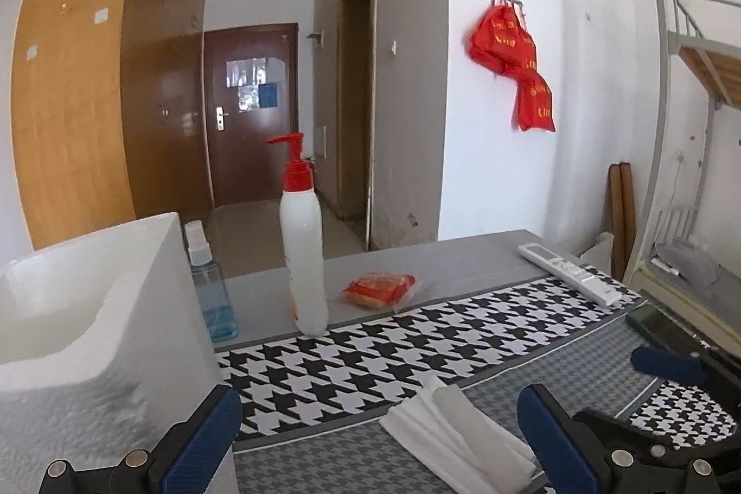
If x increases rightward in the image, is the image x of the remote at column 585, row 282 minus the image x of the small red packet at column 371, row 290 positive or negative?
Positive
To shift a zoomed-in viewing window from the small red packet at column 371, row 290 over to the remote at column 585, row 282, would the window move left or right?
Right
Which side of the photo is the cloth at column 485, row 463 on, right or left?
Right
